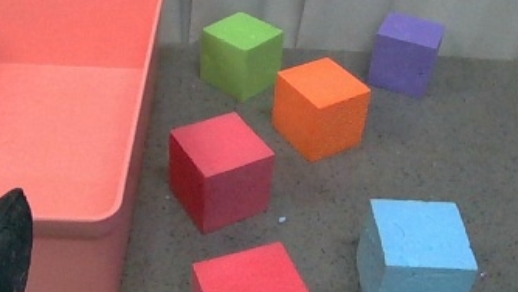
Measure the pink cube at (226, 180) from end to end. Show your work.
Real size ~ 8.3 cm
Opposite edges: (204, 121), (241, 220)
Size in the image = sqrt((241 - 204)**2 + (220 - 121)**2) = 106 px
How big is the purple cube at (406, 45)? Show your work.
Real size ~ 8.2 cm
Opposite edges: (395, 91), (414, 17)
Size in the image = sqrt((414 - 395)**2 + (91 - 17)**2) = 76 px
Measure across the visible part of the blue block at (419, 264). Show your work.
Real size ~ 8.4 cm
Opposite edges: (356, 261), (476, 267)
Size in the image = sqrt((476 - 356)**2 + (267 - 261)**2) = 120 px
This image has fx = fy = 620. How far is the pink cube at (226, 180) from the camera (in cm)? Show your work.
Distance = focal length * real size / size in the image = 620 * 8.3 / 106 = 48.5 cm
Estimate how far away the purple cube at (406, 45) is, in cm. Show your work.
Distance = focal length * real size / size in the image = 620 * 8.2 / 76 = 66.9 cm
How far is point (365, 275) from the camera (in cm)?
43.3
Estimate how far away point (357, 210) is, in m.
0.512
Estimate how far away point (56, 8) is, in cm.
63.5
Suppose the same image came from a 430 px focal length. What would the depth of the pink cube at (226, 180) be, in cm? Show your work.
Distance = focal length * real size / size in the image = 430 * 8.3 / 106 = 33.7 cm
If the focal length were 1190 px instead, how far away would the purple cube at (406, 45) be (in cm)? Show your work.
Distance = focal length * real size / size in the image = 1190 * 8.2 / 76 = 128.4 cm
